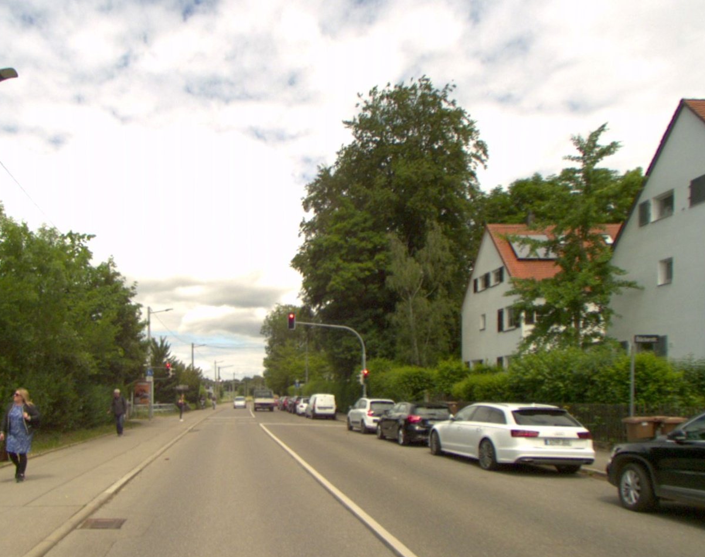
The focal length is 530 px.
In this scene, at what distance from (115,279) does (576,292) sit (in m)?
19.7

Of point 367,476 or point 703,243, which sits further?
point 703,243

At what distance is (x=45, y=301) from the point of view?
15209 mm

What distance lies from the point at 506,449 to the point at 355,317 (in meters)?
30.1

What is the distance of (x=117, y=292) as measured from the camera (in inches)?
899

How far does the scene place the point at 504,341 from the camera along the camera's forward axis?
34.5 metres

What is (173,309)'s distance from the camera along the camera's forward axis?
43.5 m

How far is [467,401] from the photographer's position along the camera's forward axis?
23973 millimetres

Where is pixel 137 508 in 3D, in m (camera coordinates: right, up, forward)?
(-3.12, -3.31, 6.99)

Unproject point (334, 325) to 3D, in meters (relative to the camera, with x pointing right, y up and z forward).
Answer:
(-1.46, -3.40, 41.38)

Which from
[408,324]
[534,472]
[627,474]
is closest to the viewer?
[627,474]

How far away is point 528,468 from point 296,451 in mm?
6304

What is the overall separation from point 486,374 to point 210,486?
20.8 meters

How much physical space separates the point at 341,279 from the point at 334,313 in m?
3.37

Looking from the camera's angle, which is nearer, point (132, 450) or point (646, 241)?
point (132, 450)

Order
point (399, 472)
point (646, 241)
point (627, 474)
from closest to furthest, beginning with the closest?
point (627, 474) < point (399, 472) < point (646, 241)

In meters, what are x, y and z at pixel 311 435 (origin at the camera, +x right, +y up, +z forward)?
(-1.61, -6.21, 21.12)

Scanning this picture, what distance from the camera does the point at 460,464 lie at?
13.8 metres

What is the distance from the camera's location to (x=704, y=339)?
21.7 metres

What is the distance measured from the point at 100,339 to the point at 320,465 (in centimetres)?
1106

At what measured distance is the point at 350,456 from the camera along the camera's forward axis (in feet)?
46.6

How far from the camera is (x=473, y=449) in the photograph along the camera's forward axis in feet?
41.5

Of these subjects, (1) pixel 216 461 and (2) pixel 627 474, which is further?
(1) pixel 216 461
